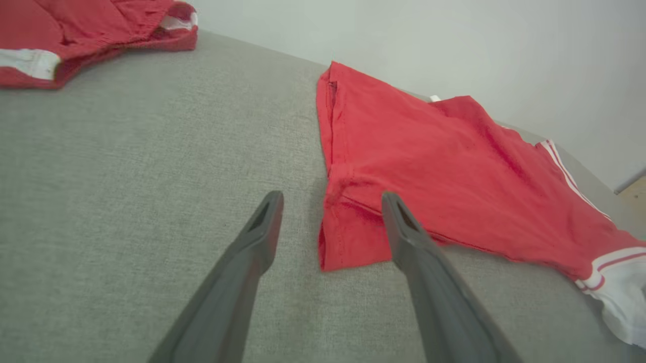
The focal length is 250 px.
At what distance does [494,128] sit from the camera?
33.5cm

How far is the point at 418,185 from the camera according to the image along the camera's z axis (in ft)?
0.715

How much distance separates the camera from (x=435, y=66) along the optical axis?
2.057 ft

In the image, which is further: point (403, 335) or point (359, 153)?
point (359, 153)

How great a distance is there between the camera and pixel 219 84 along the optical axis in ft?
0.841

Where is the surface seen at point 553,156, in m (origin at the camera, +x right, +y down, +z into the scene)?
(0.365, -0.055, 0.375)

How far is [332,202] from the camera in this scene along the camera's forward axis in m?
0.171

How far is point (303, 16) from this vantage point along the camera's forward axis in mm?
535

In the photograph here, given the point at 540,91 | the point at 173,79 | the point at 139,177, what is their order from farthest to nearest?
1. the point at 540,91
2. the point at 173,79
3. the point at 139,177

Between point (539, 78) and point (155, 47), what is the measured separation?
0.904m

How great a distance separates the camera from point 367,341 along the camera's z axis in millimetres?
150

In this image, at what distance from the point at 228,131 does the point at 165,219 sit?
0.308 feet

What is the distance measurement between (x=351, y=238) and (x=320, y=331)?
6.2 cm

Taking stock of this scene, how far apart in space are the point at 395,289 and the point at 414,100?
28.6 centimetres

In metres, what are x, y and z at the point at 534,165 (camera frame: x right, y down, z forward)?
(0.299, -0.037, 0.338)

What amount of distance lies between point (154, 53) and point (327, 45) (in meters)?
0.418

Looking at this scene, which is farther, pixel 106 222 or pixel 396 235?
pixel 106 222

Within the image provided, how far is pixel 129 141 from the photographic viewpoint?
179 mm

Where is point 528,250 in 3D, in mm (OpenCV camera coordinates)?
(184, 54, 213)

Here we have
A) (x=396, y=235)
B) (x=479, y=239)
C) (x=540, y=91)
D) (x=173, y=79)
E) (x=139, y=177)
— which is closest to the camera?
(x=396, y=235)

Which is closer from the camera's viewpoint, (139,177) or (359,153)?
(139,177)

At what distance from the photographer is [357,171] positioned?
182mm

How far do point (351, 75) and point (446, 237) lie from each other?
0.260 metres
